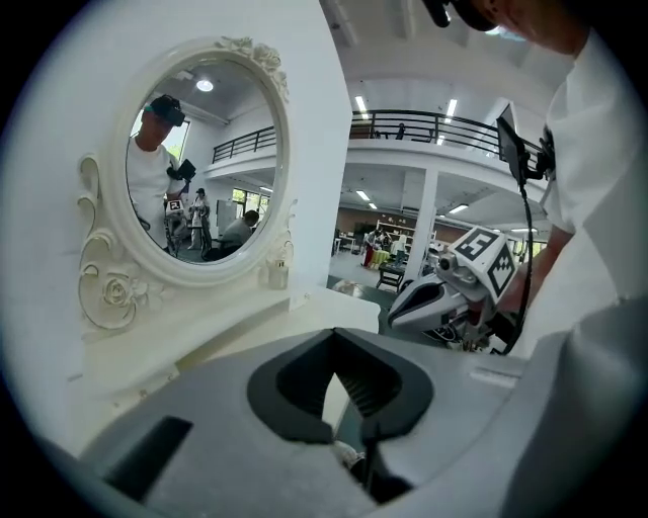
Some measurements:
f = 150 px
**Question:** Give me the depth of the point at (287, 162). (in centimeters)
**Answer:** Depth: 48.7 cm.

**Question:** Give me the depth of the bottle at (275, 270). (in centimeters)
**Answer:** Depth: 50.9 cm.

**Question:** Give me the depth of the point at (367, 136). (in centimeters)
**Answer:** Depth: 264.8 cm.

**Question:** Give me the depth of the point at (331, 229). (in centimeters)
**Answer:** Depth: 113.2 cm.

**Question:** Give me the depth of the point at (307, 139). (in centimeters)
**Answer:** Depth: 55.2 cm.

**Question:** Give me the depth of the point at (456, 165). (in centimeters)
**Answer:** Depth: 195.7 cm.

